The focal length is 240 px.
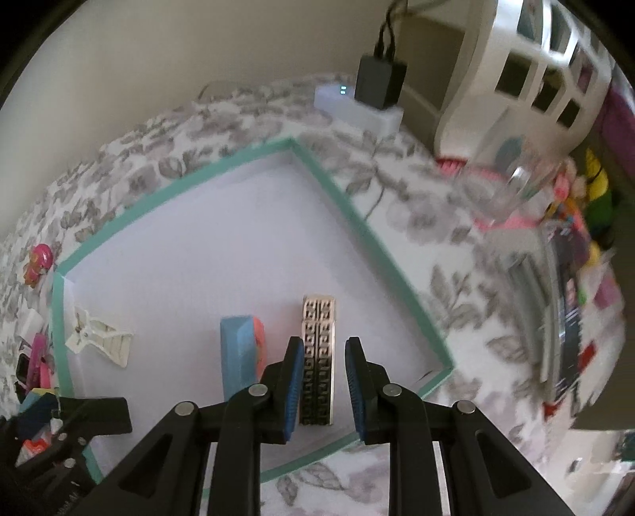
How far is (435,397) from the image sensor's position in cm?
14.6

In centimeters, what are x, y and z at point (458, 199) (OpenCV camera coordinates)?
(14.5, -8.5, 21.9)

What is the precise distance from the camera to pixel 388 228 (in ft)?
0.649

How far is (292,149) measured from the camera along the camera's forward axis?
0.681 feet

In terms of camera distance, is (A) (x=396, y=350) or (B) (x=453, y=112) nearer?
(A) (x=396, y=350)

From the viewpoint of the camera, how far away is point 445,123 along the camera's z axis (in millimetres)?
221

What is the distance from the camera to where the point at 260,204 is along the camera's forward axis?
200 millimetres

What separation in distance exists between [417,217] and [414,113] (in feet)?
0.866

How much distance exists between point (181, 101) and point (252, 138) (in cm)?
25.6

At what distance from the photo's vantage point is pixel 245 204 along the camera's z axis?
20.0 cm

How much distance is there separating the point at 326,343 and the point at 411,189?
17.2cm

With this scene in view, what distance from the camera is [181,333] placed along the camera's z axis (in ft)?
0.509

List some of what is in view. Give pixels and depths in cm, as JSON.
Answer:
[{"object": "white power strip", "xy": [357, 105], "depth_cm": 23.5}, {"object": "black charger", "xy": [380, 81], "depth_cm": 19.4}, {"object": "patterned silver bar", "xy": [319, 349], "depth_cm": 14.1}]

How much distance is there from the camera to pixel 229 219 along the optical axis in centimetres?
19.3

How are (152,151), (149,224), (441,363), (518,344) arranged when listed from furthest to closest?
(152,151), (149,224), (518,344), (441,363)

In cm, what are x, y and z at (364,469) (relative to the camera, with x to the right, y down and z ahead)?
(2.9, 12.7, 12.6)

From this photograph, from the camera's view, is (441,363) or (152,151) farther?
(152,151)

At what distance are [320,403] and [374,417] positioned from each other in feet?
0.231
